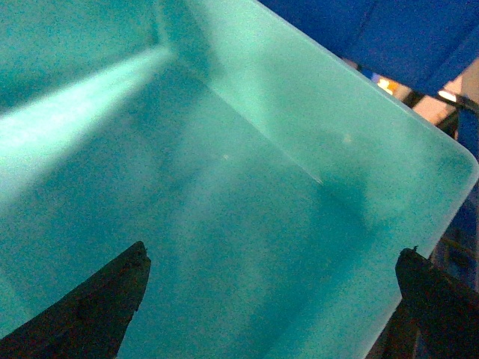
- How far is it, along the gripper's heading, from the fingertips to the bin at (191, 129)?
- 17.0 centimetres
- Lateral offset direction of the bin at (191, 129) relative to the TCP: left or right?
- Left
